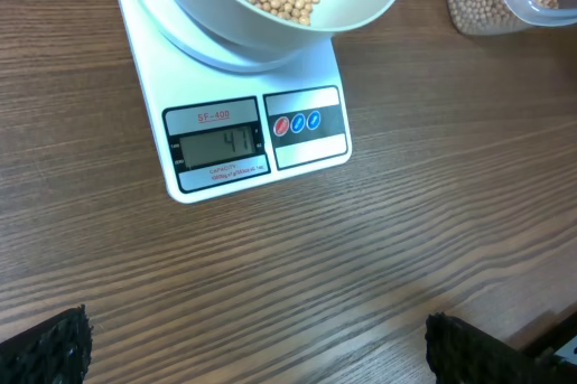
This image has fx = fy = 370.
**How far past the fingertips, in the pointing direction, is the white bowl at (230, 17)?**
approximately 136 mm

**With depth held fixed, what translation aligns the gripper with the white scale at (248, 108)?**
left: 14 mm; up: 20 mm

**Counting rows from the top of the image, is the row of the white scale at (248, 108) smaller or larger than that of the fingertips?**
smaller

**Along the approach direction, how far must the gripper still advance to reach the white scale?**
approximately 185 mm

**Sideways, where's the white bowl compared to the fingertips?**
left: 19 mm

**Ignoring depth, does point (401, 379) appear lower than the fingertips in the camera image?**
yes

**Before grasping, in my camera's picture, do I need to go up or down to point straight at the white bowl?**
up

